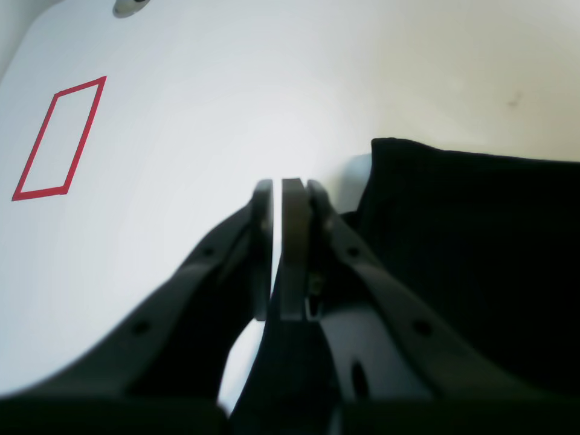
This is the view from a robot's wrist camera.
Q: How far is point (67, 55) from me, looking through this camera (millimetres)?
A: approx. 486 mm
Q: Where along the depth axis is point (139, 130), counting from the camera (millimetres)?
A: approx. 353 mm
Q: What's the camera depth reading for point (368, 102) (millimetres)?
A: approx. 256 mm
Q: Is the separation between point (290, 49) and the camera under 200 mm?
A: no
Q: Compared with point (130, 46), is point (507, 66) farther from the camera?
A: no
